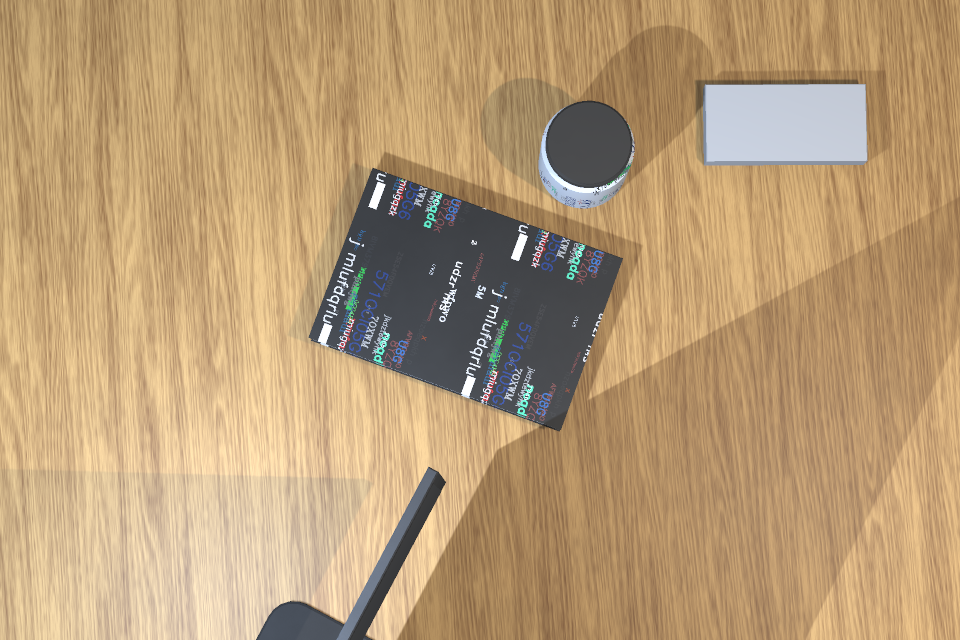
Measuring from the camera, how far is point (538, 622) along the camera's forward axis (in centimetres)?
181.8

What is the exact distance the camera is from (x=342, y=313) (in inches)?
71.51

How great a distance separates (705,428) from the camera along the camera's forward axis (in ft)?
6.03

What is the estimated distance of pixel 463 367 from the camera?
1.81 m

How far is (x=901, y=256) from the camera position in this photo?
1853 mm

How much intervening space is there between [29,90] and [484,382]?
1.690ft

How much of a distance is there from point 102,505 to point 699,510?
0.55 m

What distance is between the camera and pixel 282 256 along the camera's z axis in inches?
72.95

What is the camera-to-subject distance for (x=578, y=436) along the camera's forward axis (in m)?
1.84

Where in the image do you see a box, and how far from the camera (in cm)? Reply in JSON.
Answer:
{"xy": [785, 124], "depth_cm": 184.3}

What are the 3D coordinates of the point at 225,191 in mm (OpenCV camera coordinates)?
(-240, -121, 1859)

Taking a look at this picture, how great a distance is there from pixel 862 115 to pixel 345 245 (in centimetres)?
49.8

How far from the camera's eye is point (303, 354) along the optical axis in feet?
6.05

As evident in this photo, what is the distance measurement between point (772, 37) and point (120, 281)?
65.9cm

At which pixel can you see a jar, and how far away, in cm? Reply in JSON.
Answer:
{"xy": [585, 154], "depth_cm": 175.0}

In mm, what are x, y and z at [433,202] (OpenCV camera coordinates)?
(-43, -109, 1827)
